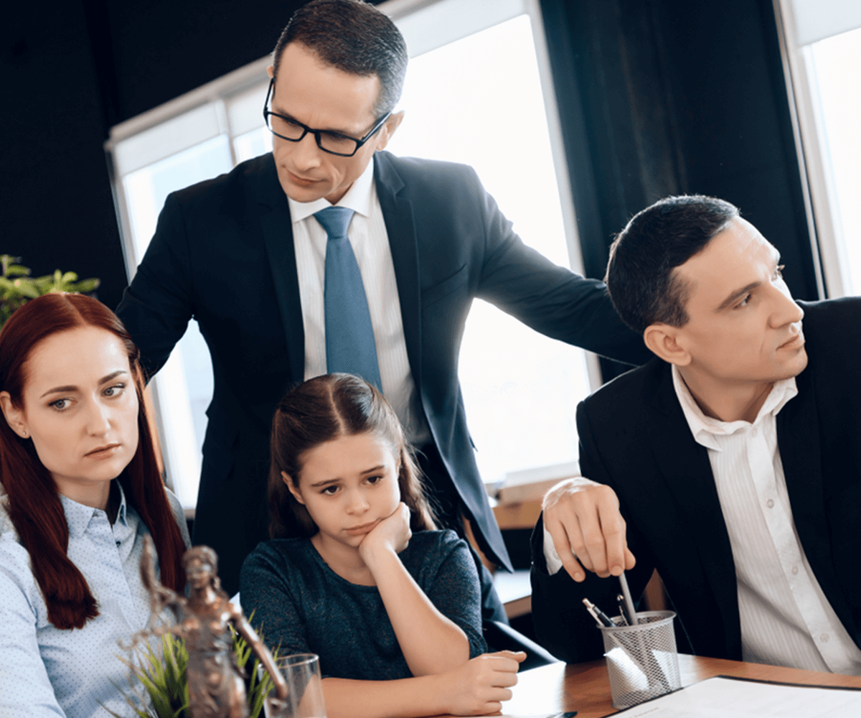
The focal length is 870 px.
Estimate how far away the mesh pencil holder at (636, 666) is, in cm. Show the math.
Endpoints: (638, 612), (651, 698)
Physical span ≈ 10.6 cm
Apparent span = √((651 − 638)² + (698 − 612)²) = 87 px
Distance = focal length × physical span ÷ apparent span = 870 × 10.6 ÷ 87 = 106.0 cm
